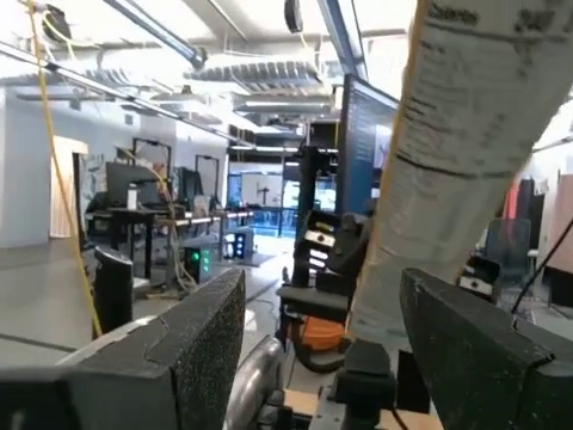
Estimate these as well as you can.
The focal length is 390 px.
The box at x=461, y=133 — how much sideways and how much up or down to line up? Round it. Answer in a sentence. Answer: You'd go 4 centimetres to the right and 4 centimetres up.
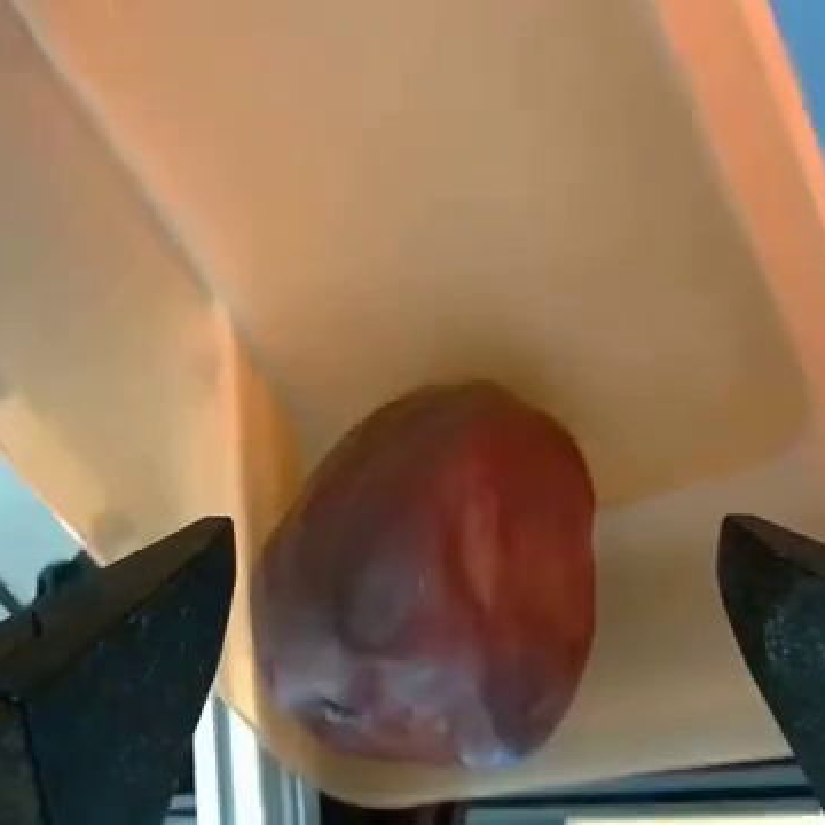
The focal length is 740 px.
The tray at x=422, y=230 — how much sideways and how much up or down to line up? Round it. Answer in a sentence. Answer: You'd go 1 centimetre to the left and 4 centimetres up.
